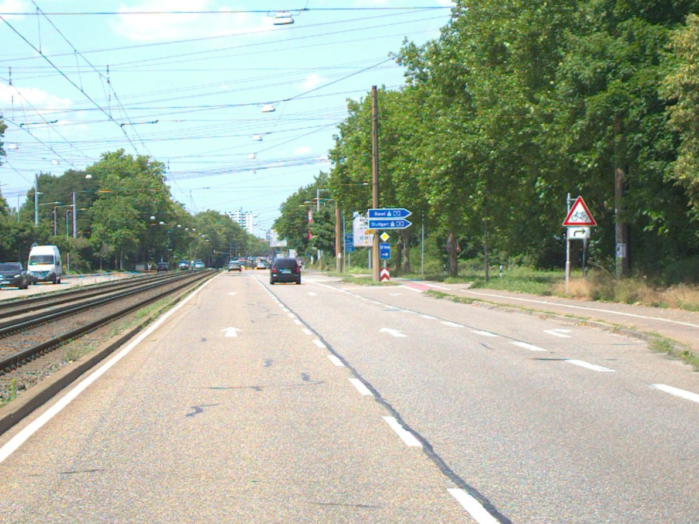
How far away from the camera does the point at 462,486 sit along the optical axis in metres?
14.4

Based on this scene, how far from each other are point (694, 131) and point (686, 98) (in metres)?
1.51

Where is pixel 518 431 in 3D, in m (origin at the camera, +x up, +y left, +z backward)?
(-1.59, -1.59, -19.05)

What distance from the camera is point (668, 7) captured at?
178 feet

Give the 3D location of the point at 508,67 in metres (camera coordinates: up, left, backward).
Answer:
(7.18, -5.86, -74.79)

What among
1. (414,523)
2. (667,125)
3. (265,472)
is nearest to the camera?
(414,523)

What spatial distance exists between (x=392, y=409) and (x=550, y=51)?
4094 cm

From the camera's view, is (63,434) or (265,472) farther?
(63,434)

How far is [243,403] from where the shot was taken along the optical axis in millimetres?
22083

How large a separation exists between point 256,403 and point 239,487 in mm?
7967

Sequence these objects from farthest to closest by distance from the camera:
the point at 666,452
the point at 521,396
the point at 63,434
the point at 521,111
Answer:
the point at 521,111 > the point at 521,396 > the point at 63,434 > the point at 666,452

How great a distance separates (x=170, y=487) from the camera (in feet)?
46.0

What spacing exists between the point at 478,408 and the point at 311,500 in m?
8.51

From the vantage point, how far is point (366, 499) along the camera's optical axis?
13.4 meters

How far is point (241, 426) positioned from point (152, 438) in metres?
1.40

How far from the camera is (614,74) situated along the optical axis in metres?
53.9

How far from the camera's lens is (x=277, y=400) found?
74.4 feet

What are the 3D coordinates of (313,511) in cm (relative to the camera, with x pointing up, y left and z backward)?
(-158, 23, -1278)

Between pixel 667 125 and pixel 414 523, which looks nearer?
pixel 414 523

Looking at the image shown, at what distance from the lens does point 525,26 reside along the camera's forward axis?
2438 inches

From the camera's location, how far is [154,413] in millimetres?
20796

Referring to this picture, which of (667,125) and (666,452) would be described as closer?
(666,452)

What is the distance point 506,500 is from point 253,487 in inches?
73.1
